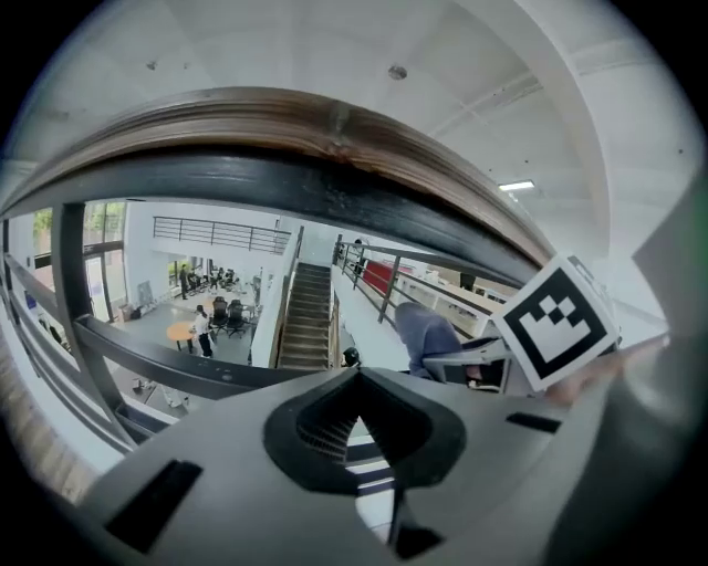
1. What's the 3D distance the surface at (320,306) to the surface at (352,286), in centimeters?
179.0 centimeters.
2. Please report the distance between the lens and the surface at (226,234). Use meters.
4.882 meters.
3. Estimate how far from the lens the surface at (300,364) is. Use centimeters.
361.9 centimeters.
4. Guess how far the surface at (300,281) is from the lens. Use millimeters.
5217 millimeters.
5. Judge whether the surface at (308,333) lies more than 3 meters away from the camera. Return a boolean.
True
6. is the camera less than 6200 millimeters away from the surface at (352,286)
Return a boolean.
True
